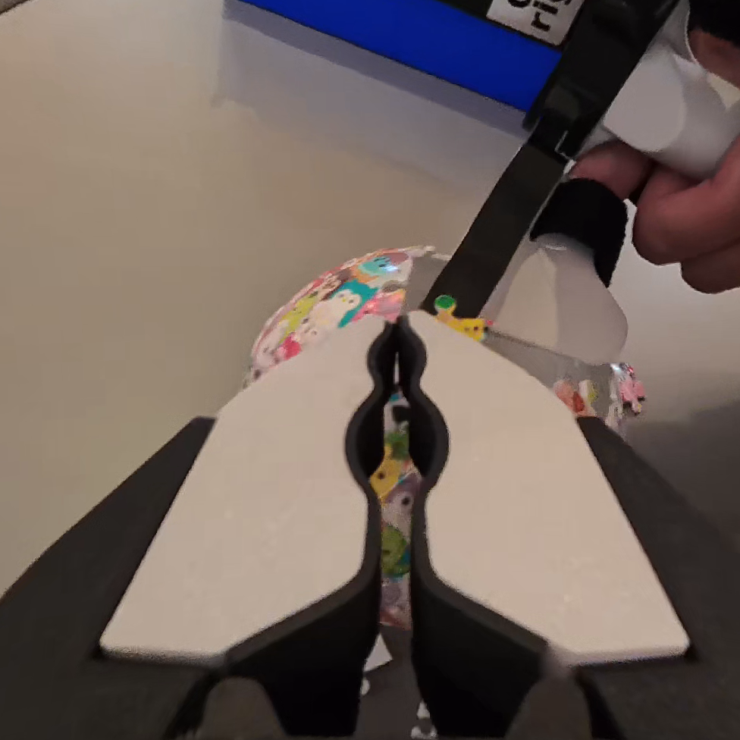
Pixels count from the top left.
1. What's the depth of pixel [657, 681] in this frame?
2.3 in.
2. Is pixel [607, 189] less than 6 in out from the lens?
No
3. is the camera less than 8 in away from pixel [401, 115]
No
